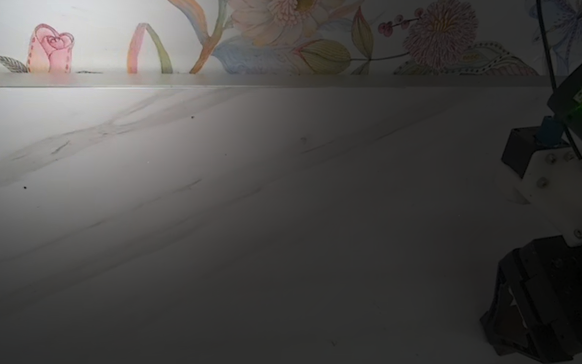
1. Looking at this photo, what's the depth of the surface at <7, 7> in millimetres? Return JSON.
{"value_mm": 483}
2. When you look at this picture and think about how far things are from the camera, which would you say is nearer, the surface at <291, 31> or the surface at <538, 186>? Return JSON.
{"value": "surface at <538, 186>"}
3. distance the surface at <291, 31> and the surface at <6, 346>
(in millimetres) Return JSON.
{"value_mm": 410}
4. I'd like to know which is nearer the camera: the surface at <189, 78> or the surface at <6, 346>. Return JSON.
{"value": "surface at <6, 346>"}
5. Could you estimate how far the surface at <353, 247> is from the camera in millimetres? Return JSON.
{"value_mm": 433}
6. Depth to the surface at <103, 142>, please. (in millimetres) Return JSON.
{"value_mm": 462}
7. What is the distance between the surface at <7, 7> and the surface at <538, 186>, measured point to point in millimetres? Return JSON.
{"value_mm": 506}
